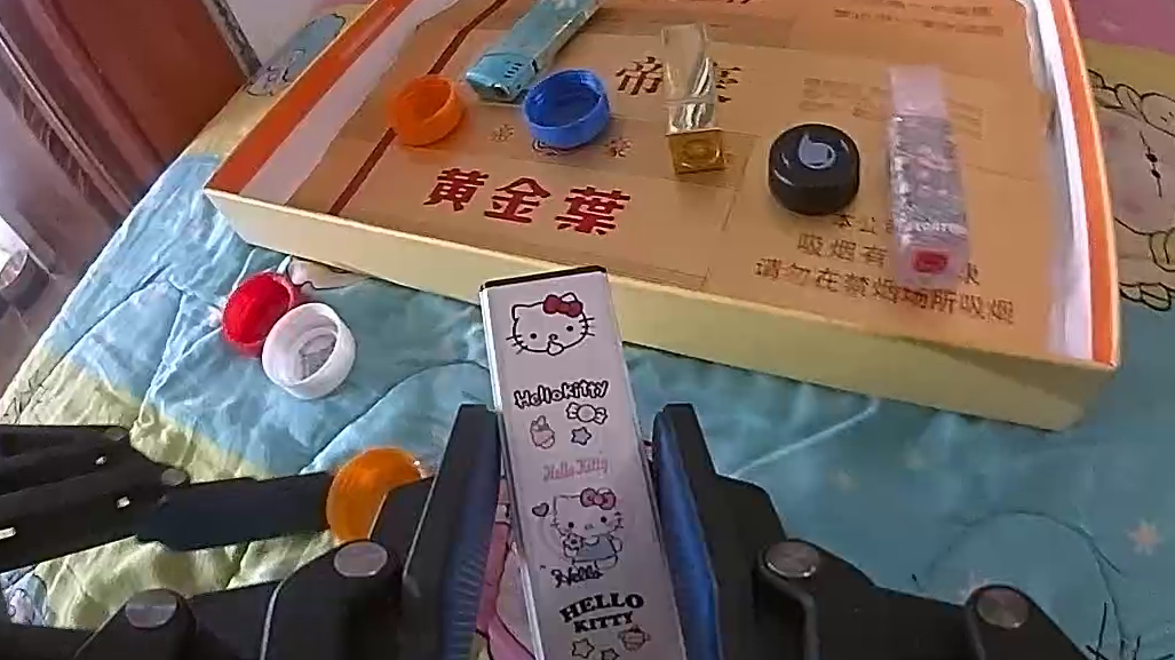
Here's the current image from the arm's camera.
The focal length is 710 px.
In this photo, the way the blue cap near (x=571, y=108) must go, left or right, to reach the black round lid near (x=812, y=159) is right.
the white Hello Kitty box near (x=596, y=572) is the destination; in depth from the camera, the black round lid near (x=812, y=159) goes closer
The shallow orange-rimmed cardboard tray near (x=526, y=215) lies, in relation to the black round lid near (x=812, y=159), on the left side of it in the image.
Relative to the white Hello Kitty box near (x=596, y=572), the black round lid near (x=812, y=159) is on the right in the image.
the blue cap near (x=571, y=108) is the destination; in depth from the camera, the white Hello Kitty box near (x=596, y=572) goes farther
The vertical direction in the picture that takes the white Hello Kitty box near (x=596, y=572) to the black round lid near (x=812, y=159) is up.
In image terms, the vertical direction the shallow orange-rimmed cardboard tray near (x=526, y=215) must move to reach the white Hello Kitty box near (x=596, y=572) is down.
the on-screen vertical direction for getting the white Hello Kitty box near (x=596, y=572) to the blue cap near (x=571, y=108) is up
